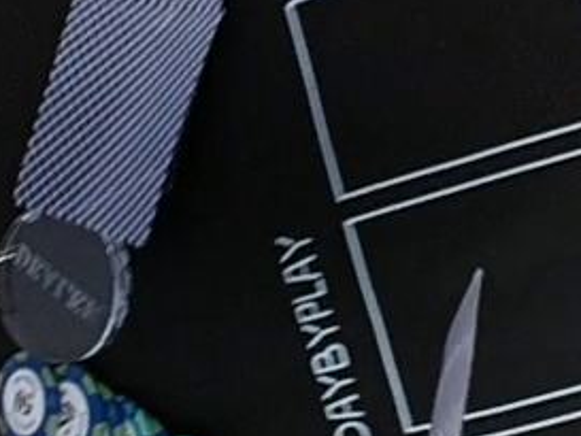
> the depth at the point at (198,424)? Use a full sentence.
Along the camera's viewing axis, the point at (198,424) is 24.5 cm out.
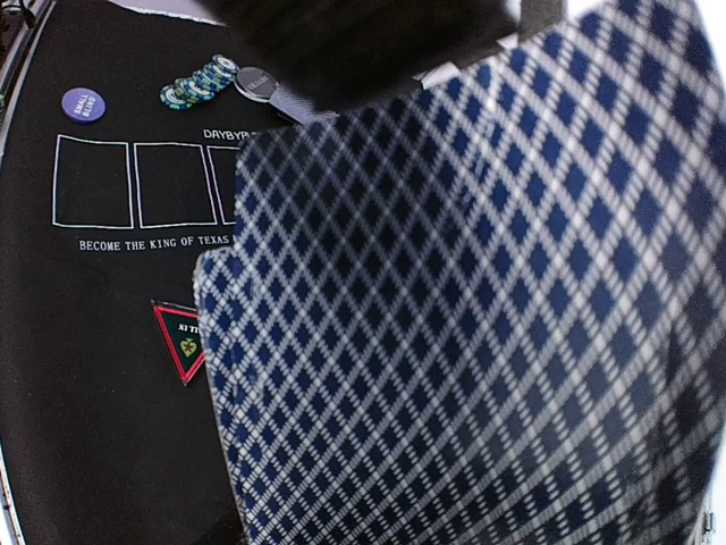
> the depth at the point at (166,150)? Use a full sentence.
Along the camera's viewing axis, the point at (166,150) is 32.7 cm out.
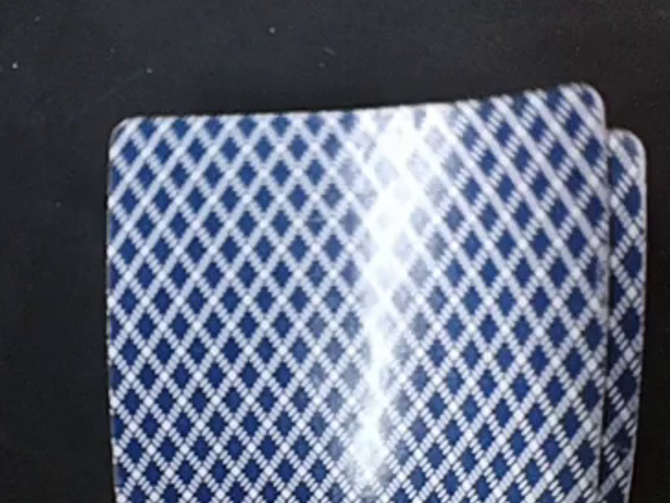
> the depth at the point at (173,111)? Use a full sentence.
Along the camera's viewing axis, the point at (173,111) is 8.5 cm out.
